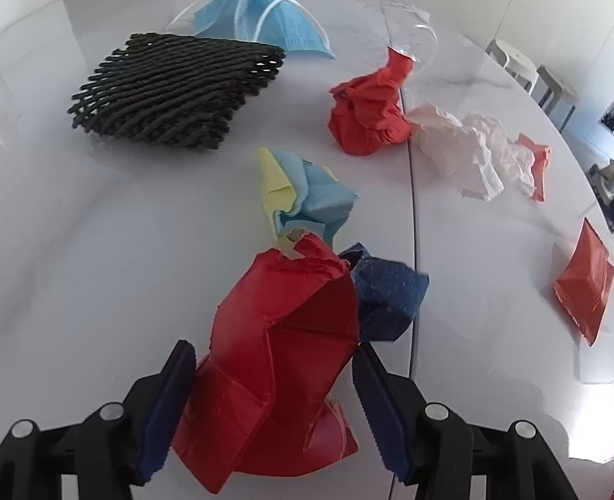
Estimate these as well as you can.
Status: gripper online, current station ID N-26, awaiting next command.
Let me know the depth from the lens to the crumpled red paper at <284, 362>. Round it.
Its depth is about 0.09 metres.
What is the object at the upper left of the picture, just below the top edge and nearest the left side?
It is a black, mesh-like piece of netting.
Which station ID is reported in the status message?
The reported station ID is N-26.
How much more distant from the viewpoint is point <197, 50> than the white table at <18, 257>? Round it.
Point <197, 50> is 0.05 metres farther back.
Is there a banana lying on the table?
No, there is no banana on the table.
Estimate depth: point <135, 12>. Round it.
The depth is 0.29 metres.
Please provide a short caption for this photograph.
Gripper over crumpled paper on a tabletop
